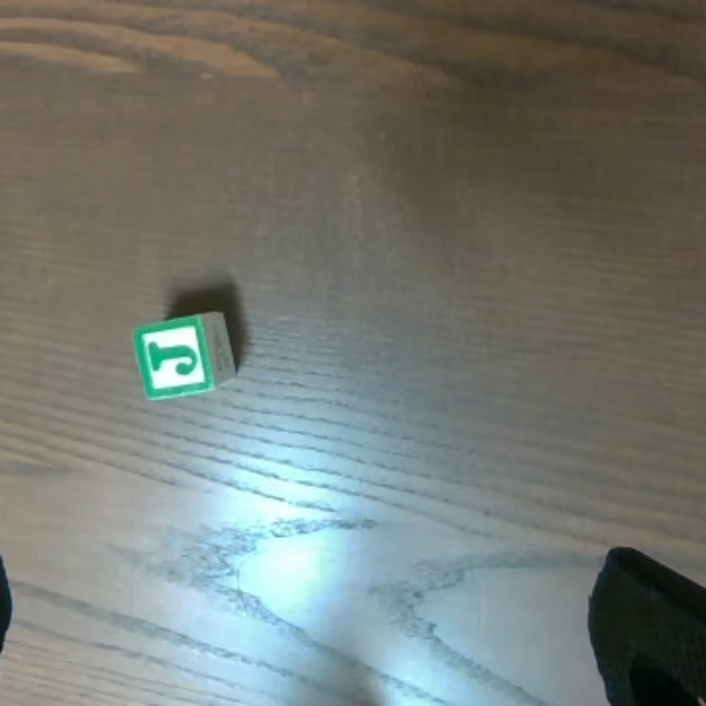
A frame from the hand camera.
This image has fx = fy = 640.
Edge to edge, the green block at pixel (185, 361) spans 3.8 cm.
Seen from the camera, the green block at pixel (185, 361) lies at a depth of 24.7 cm.
